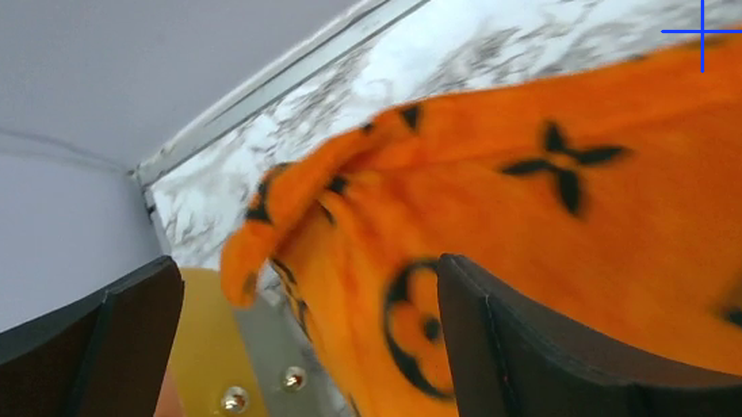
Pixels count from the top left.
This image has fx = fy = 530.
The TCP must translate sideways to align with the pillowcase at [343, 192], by 13 mm to the right.
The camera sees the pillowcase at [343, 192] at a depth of 272 mm.
